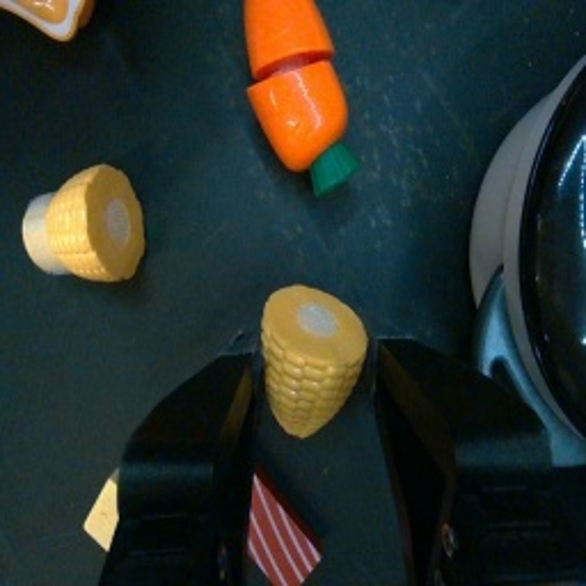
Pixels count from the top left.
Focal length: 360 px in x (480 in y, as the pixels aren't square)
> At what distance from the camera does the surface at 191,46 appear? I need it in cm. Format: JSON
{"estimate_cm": 17.4}
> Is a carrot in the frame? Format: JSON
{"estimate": true}
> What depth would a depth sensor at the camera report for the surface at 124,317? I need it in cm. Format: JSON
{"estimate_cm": 18.0}
